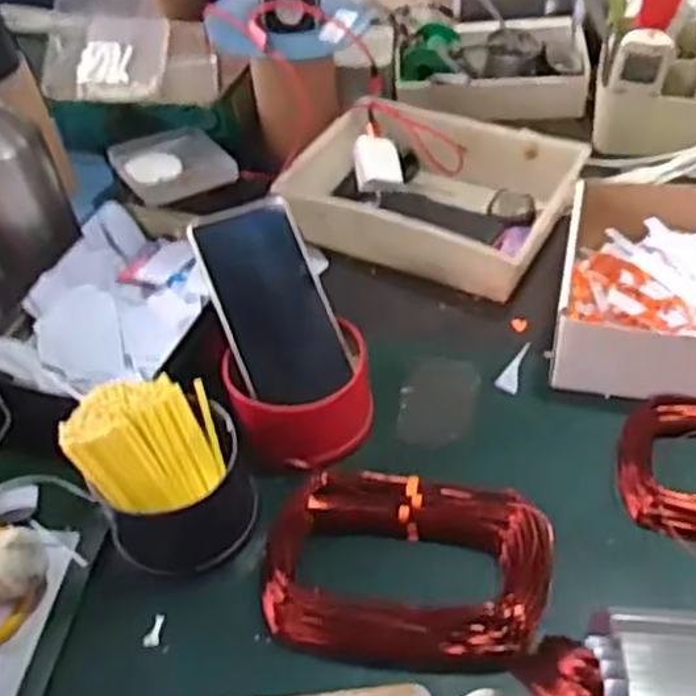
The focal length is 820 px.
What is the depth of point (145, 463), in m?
0.500
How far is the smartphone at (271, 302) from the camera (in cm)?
59.6
